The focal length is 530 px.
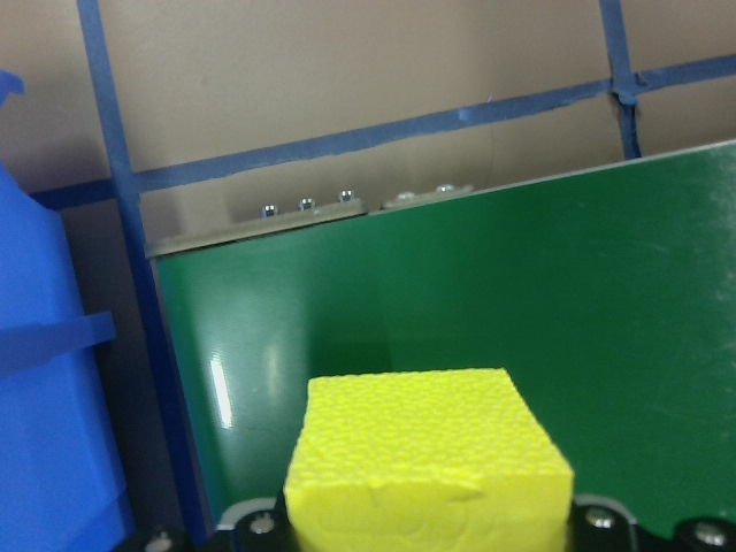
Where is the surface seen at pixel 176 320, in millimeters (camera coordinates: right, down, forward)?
(-69, 15, 186)

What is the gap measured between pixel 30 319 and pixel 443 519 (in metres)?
0.18

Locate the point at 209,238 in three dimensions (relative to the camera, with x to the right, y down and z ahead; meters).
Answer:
(-0.056, -0.013, 0.185)

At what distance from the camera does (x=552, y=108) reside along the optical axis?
0.25m

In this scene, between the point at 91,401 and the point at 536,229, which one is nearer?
the point at 536,229

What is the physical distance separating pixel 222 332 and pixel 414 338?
67mm

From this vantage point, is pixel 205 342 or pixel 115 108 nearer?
pixel 205 342

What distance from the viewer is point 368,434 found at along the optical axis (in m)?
0.13

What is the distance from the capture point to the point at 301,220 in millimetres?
184

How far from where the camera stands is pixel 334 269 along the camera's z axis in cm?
18.5

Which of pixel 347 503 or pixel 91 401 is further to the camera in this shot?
pixel 91 401

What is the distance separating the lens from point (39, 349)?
0.20 metres

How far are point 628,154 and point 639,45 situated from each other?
0.05 m

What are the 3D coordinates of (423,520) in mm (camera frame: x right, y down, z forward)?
(11, 52, 114)

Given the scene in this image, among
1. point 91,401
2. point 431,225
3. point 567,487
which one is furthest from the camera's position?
point 91,401

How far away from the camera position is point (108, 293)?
25.7 cm

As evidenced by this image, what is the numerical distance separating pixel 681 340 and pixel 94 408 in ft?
0.79

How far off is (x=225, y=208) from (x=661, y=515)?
22.0cm

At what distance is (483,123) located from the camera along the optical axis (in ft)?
0.83

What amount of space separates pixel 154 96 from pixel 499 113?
0.539 feet

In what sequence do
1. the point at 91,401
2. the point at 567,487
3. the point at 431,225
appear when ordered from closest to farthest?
the point at 567,487 < the point at 431,225 < the point at 91,401

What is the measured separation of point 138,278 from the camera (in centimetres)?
25.6

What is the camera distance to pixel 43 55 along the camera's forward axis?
0.829 feet
